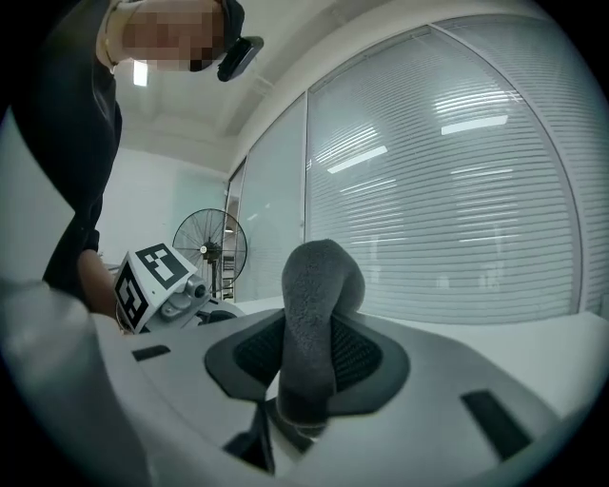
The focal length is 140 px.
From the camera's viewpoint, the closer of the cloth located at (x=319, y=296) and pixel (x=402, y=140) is the cloth located at (x=319, y=296).
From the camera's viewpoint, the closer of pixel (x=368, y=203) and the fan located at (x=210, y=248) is pixel (x=368, y=203).
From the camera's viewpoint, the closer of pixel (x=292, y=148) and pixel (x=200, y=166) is pixel (x=292, y=148).
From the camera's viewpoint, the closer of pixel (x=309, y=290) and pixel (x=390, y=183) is pixel (x=309, y=290).
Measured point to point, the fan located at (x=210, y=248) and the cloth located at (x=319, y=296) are 132.7 cm apart.
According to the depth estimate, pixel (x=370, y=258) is 49.3 cm from the camera.
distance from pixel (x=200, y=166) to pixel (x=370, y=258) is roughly 274.9 cm
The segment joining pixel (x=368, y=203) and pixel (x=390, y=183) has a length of 10.7 cm.
